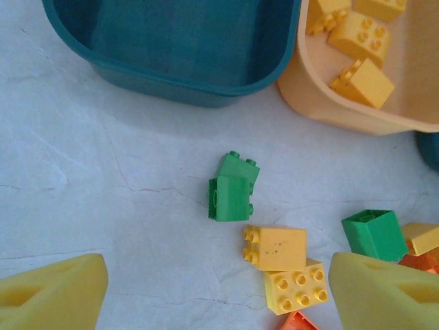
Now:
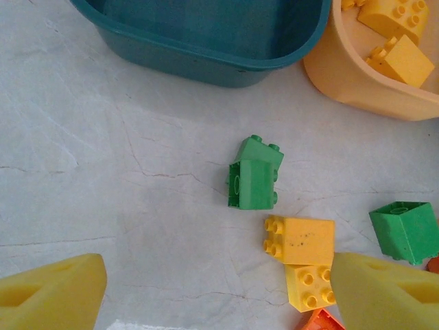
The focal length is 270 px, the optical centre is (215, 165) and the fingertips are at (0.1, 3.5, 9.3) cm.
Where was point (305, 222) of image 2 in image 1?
[279, 232]
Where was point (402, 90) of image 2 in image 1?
[363, 112]
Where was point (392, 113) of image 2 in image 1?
[360, 129]
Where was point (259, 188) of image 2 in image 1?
[236, 201]
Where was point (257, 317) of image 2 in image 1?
[238, 321]
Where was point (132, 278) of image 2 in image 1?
[120, 287]
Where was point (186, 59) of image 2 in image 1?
[168, 86]
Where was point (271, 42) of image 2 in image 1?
[247, 67]
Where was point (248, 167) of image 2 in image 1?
[225, 182]
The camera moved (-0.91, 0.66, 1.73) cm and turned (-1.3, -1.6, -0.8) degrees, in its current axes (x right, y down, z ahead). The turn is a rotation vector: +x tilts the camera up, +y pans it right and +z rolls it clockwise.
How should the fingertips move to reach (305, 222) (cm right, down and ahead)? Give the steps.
Match in image 1: (279, 232)
Lens distortion: small
Without the rotation = (279, 232) rotated by (1.3, 1.6, 0.8) degrees = (286, 227)
Disparity in x = 286 - 305 = -19 px
Pixels from centre = 286 - 215 = 71 px
Depth = (focal length * move right - pixels from centre * move ahead) / disparity = (270 * (-0.91) - 71 * 1.73) / (-19) = (-245.7 - 122.83) / (-19) = -368.53 / (-19) = 19.4 cm
Right of the camera = (x - centre x) * depth / focal length = (305 - 215) * 19.4 / 270 = 6.5 cm
Down from the camera = (y - centre y) * depth / focal length = (222 - 165) * 19.4 / 270 = 4.1 cm
From the fingertips = (right, down, depth) - fingertips = (6.5, 4.1, 19.4) - (0.1, 3.5, 9.3) = (6.4, 0.6, 10.1) cm
Would the fingertips close on that exact spot? no
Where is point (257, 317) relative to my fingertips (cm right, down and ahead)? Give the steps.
Match in image 1: (238, 321)
Lens distortion: small
Without the rotation = (238, 321) rotated by (1.3, 1.6, 0.8) degrees = (243, 314)
Disparity in x = 243 - 257 = -14 px
Pixels from centre = 243 - 215 = 28 px
Depth = (focal length * move right - pixels from centre * move ahead) / disparity = (270 * (-0.91) - 28 * 1.73) / (-14) = (-245.7 - 48.44) / (-14) = -294.14 / (-14) = 21.0 cm
Right of the camera = (x - centre x) * depth / focal length = (257 - 215) * 21.0 / 270 = 3.3 cm
Down from the camera = (y - centre y) * depth / focal length = (317 - 165) * 21.0 / 270 = 11.8 cm
From the fingertips = (right, down, depth) - fingertips = (3.3, 11.8, 21.0) - (0.1, 3.5, 9.3) = (3.2, 8.3, 11.7) cm
Would the fingertips close on that exact spot? no
